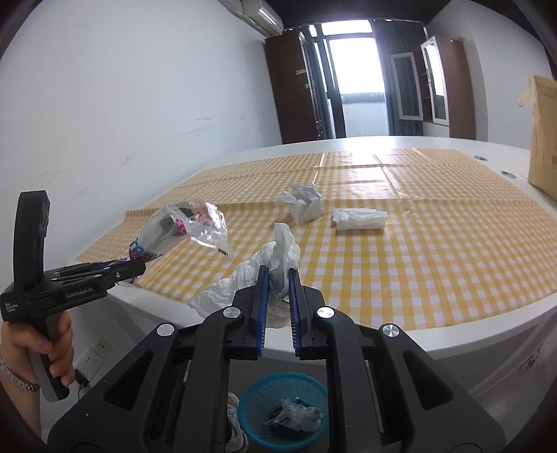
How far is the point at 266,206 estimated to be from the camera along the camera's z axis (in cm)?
41.8

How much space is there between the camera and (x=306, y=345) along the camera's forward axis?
6.2cm

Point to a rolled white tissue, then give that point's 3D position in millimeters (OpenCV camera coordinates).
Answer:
[360, 219], at (120, -2, 292)

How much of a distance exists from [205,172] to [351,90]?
317.1cm

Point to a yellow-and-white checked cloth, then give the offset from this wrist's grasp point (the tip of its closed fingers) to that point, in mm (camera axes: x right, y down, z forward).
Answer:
(435,261), offset (188, 13, 72)

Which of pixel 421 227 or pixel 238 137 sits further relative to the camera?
pixel 238 137

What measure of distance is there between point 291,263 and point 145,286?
0.258m

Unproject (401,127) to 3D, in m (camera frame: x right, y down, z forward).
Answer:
(1.899, -1.428, 2.664)

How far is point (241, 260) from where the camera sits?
0.943 ft

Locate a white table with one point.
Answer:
(453, 331)

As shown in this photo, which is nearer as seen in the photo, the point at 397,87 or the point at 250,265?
the point at 250,265

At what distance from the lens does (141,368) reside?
4.5cm

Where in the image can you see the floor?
[494,411]

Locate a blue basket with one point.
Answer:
(282, 411)

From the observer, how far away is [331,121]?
315.2 cm

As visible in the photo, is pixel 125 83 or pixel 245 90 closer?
pixel 125 83

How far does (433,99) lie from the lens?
177.2 centimetres

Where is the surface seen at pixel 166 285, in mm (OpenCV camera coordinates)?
(-156, 92, 262)

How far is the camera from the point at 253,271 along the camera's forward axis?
133 millimetres

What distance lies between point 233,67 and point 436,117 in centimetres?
234.9

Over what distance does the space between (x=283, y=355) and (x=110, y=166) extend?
2.753 feet

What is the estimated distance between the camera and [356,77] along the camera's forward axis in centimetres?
277.3

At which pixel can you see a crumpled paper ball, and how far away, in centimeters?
(303, 205), 33.9 centimeters
